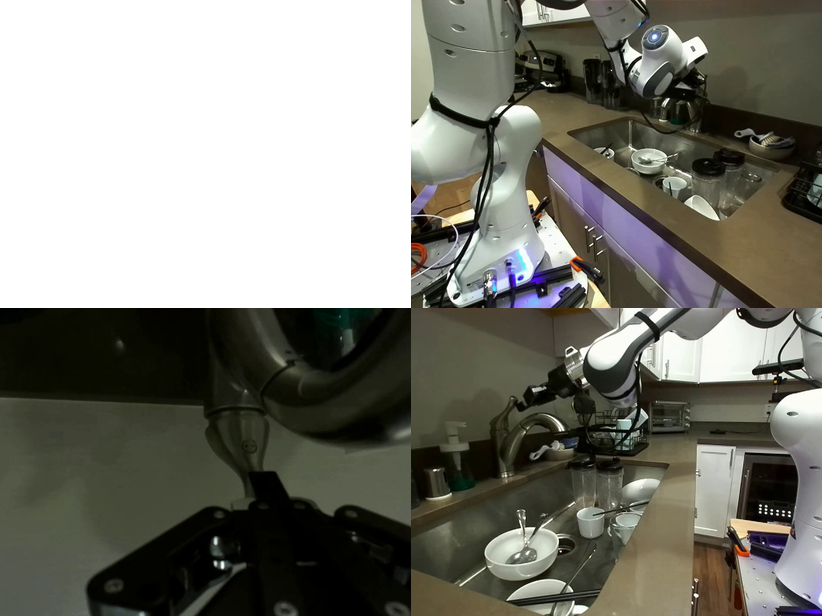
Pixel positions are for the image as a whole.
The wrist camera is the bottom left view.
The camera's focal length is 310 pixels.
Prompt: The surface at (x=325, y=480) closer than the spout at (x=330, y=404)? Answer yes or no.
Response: No.

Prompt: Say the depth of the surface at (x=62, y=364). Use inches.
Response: 12.2 in.

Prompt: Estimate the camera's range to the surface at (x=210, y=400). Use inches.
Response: 9.3 in.

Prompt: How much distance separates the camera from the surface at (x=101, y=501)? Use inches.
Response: 12.6 in.

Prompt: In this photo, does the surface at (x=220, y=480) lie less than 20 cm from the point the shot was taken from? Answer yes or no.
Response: No.

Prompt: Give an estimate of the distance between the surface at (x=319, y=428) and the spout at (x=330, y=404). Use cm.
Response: 1.2 cm.

